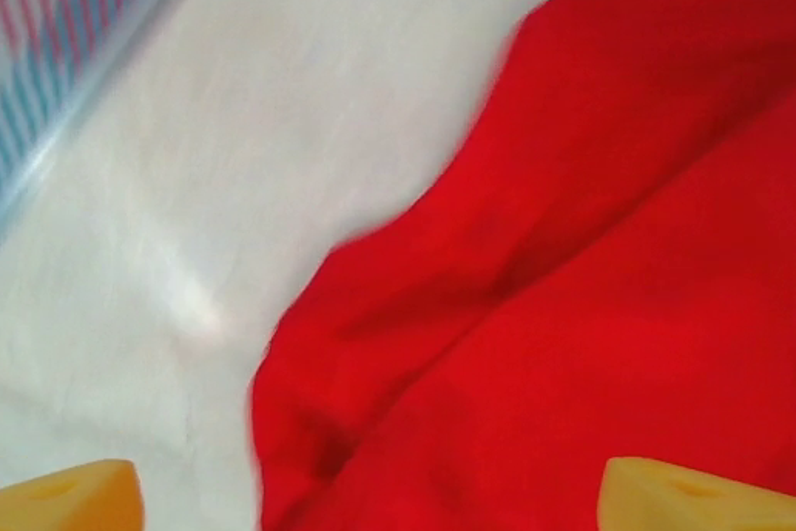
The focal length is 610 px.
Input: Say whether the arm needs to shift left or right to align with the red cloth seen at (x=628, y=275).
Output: right
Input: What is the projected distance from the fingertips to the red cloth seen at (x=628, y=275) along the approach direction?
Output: 9.2 cm
